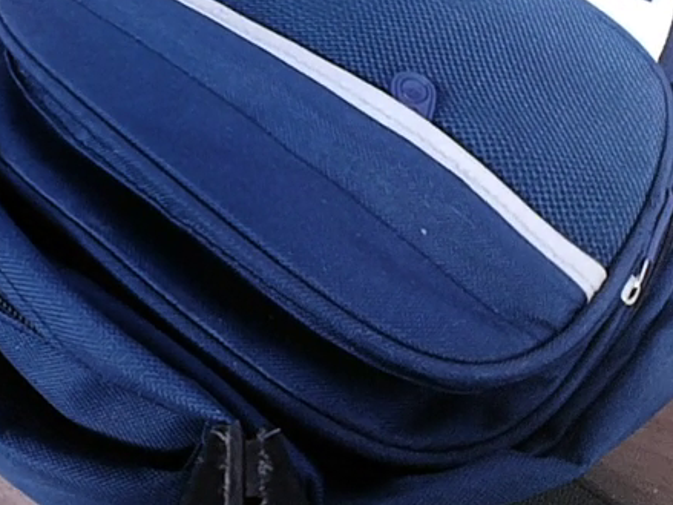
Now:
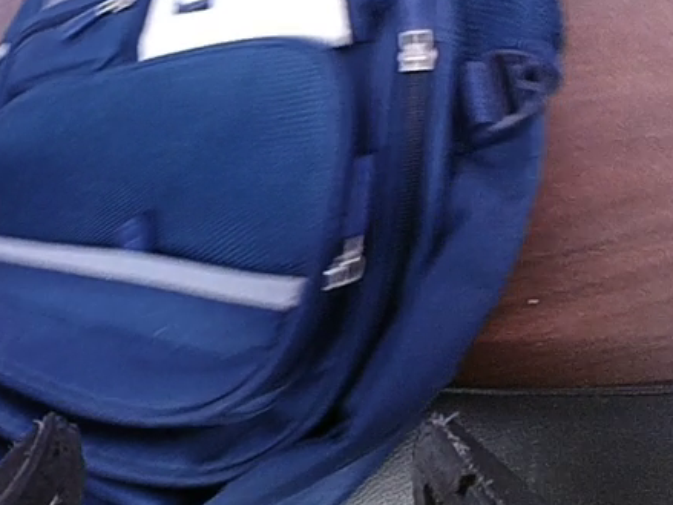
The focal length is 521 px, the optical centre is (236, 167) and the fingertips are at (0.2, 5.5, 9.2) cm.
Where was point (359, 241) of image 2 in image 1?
[645, 268]
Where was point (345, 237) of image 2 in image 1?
[646, 257]
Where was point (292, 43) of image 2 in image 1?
[625, 36]
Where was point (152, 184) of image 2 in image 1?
[443, 54]
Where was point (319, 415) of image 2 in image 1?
[533, 426]
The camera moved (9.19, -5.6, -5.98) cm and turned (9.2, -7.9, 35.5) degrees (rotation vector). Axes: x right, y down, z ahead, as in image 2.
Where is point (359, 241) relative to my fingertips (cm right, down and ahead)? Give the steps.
In image 1: (645, 268)
Lens distortion: too large to triangulate
Estimated depth: about 16.0 cm
Right of the camera = (x - centre x) * depth / focal length = (359 - 236) * 16.0 / 521 = 3.8 cm
Down from the camera = (y - centre y) * depth / focal length = (241 - 167) * 16.0 / 521 = 2.3 cm
Offset = (right, down, depth) - fingertips = (3.8, 2.3, 16.0) - (0.2, 5.5, 9.2) = (3.6, -3.2, 6.8) cm
Between the fingers? no
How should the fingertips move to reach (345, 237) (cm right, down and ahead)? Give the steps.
In image 1: (646, 257)
Lens distortion: too large to triangulate
Estimated depth: about 15.9 cm
Right of the camera = (x - centre x) * depth / focal length = (345 - 236) * 15.9 / 521 = 3.3 cm
Down from the camera = (y - centre y) * depth / focal length = (237 - 167) * 15.9 / 521 = 2.1 cm
Offset = (right, down, depth) - fingertips = (3.3, 2.1, 15.9) - (0.2, 5.5, 9.2) = (3.1, -3.4, 6.7) cm
Between the fingers? no
